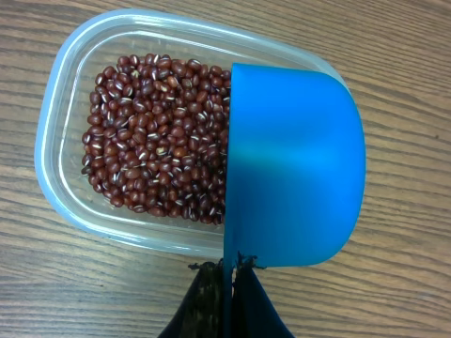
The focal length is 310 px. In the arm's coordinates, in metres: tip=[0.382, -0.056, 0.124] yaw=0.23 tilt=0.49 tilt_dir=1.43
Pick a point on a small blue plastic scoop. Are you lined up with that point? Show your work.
Small blue plastic scoop: pixel (293, 169)
Going straight down, the gripper lands at: (210, 236)
Gap right in the image ≈ 0.028 m
Gap up in the image ≈ 0.035 m
Image right, in the arm's axes = (cos(yaw), sin(yaw)) = (cos(0.23), sin(0.23)) = (0.974, 0.228)
Image up, in the arm's axes = (-sin(yaw), cos(yaw)) = (-0.228, 0.974)
Move = gap right × image right + gap up × image up = 0.028 × (0.974, 0.228) + 0.035 × (-0.228, 0.974) = (0.019, 0.040) m
Target = tip + move = (0.382, -0.056) + (0.019, 0.040) = (0.401, -0.016) m
Distance to move = √(0.019² + 0.040²) = 0.044 m
Lined up (within 0.02 m)? 0.044 ≥ 0.02, so no
